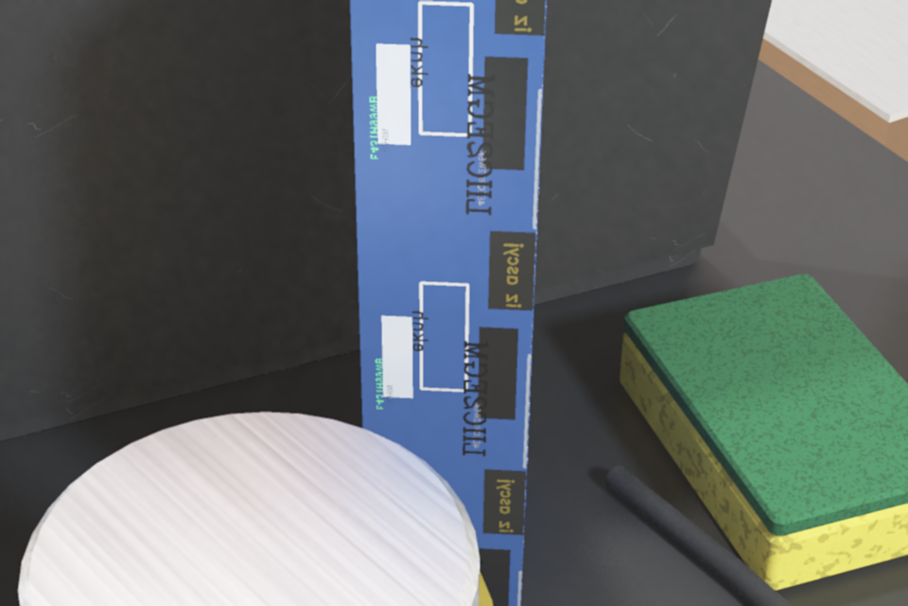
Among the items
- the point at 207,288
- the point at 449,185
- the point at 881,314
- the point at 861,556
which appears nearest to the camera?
the point at 449,185

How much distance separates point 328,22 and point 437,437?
4.55 inches

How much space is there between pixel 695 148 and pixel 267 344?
0.138 meters

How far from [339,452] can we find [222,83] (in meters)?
0.142

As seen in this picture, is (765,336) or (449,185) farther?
(765,336)

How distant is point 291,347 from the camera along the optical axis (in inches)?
20.55

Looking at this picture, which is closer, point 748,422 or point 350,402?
point 748,422

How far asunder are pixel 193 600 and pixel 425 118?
0.333ft

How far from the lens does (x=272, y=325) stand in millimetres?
512

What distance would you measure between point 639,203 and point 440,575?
25.1 centimetres

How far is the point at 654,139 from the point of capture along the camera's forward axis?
1.715 ft

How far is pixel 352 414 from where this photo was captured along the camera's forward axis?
1.685ft

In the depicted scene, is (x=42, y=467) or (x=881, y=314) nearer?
(x=42, y=467)

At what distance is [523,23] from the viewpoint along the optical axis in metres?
0.330

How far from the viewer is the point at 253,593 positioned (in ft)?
0.998

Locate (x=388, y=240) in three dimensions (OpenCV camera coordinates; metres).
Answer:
(-0.013, -0.013, 0.360)

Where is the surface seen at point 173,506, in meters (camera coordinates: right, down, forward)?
(-0.050, 0.036, 0.321)

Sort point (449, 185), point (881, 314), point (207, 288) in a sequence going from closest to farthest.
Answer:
point (449, 185)
point (207, 288)
point (881, 314)

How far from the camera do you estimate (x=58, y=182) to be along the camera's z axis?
1.460 ft

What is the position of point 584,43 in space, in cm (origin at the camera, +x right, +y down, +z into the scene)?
(3.5, -7.0, 48.5)

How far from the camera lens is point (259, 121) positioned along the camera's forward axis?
0.458 meters

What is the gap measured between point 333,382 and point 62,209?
0.107m

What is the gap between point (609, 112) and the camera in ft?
1.664
